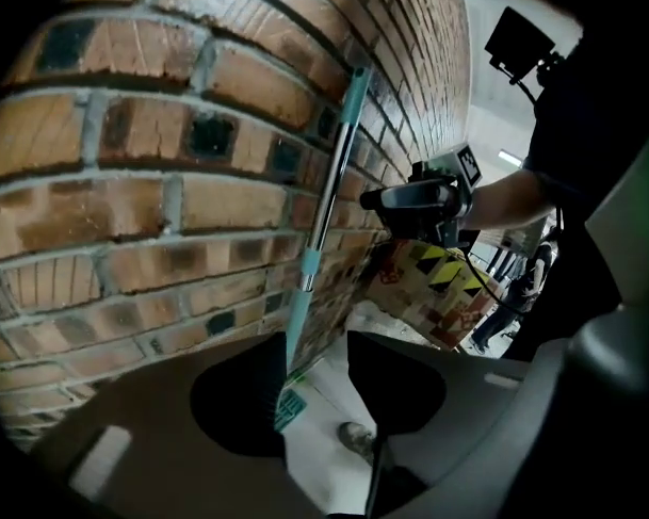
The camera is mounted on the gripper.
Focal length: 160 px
Does the spot at x=422, y=294 fall at a range of less than 0.3m from the camera? Answer yes or no. -> no
Does the spot at x=306, y=273 fall at a range of less than 0.4m from the camera? Answer yes or no. -> yes
Does the shaft @ x=326, y=194 fall at a range of less than 0.084m from the camera? Answer yes or no. -> no
